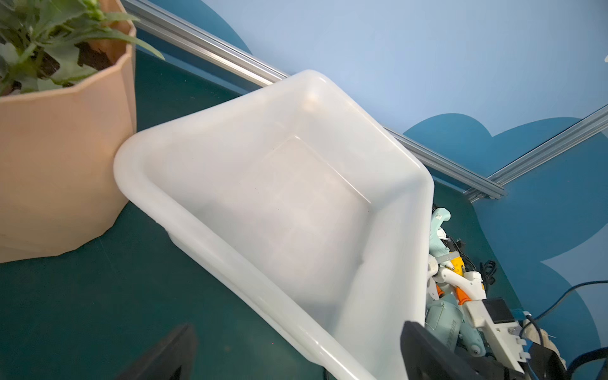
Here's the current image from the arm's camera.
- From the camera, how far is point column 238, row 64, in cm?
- Approx. 39.3 cm.
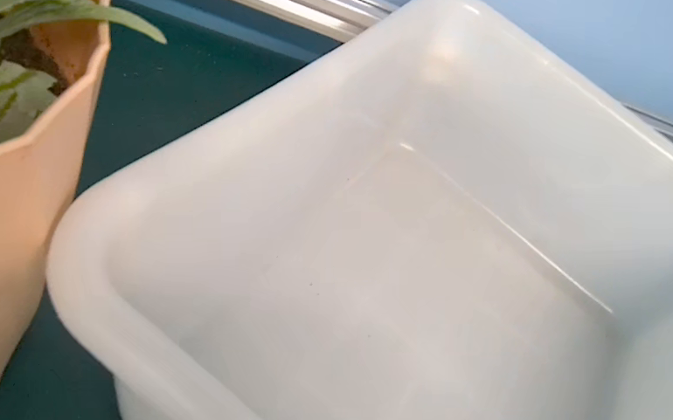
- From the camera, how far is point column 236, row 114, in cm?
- Approx. 25.8 cm.
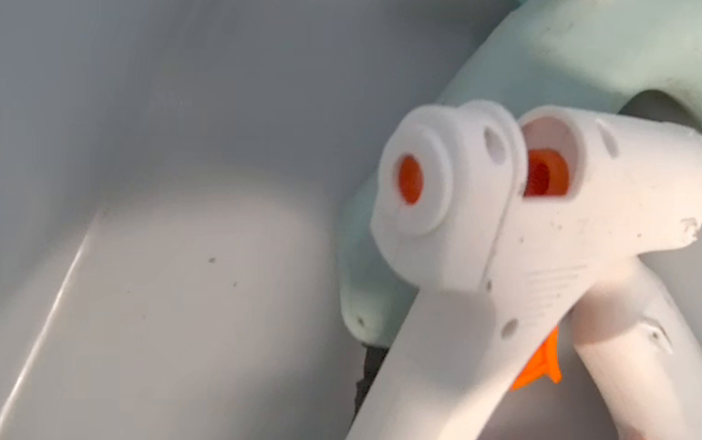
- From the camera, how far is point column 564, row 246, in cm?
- Approx. 11.3 cm.
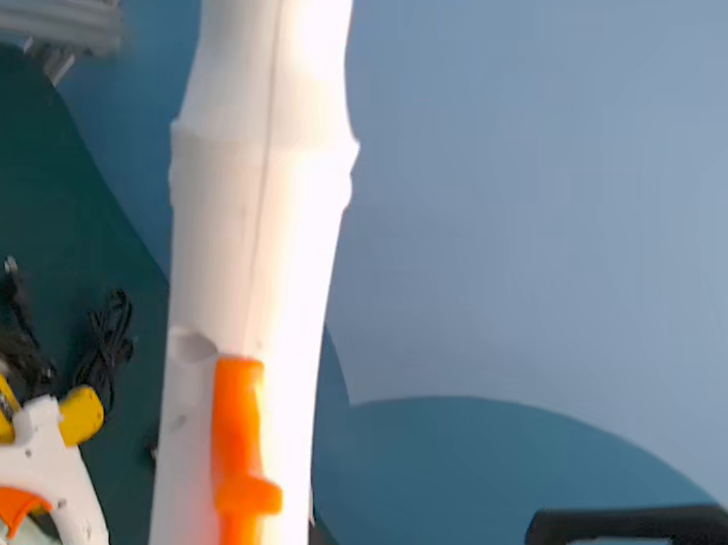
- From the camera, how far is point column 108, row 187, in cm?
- Approx. 67.6 cm.
